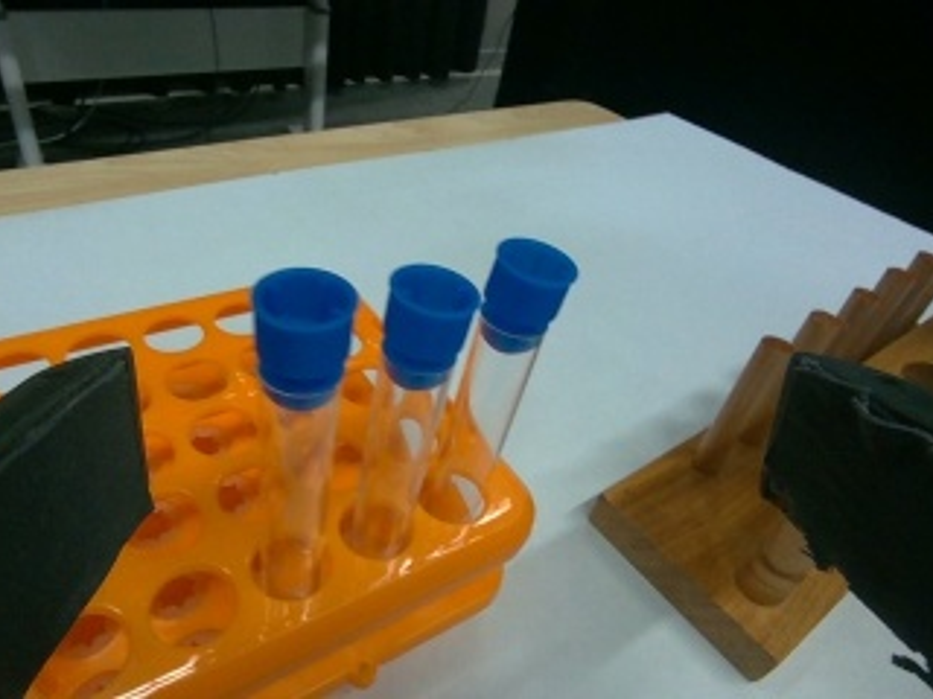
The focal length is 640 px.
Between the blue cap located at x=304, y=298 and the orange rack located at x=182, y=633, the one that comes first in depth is the blue cap.
